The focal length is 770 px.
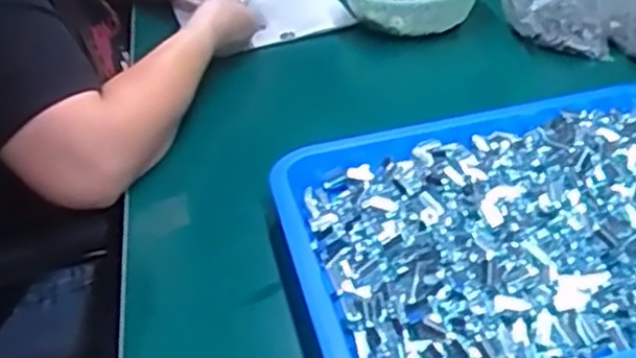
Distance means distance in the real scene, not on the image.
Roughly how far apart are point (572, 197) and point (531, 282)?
0.326 ft

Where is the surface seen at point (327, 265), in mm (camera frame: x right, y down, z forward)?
(7, 61, 557)

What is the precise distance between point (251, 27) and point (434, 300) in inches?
19.18

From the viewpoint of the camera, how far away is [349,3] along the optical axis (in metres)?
0.918

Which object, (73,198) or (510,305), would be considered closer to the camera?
(510,305)

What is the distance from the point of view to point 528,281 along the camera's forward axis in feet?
1.624

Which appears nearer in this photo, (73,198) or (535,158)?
(535,158)

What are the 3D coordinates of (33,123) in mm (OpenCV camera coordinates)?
(-226, -45, 630)

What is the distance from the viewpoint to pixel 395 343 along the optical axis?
0.492 m

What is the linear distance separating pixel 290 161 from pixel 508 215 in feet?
0.660

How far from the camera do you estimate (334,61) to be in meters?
0.930

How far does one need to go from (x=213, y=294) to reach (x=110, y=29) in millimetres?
476

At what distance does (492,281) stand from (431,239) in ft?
0.195

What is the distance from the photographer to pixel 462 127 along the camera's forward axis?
676mm

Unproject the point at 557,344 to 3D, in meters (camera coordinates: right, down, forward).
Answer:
(0.143, 0.098, 0.466)

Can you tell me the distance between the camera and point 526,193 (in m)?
0.565

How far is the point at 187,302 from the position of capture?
58.3 cm

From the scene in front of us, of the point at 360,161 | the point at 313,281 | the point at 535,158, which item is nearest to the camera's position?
the point at 313,281

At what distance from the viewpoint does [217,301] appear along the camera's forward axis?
57.7 centimetres

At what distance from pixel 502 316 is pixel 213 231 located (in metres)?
0.270

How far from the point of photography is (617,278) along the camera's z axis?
1.669ft

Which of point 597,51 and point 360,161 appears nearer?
point 360,161

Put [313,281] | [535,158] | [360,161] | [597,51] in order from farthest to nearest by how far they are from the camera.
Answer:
[597,51] > [360,161] > [535,158] > [313,281]
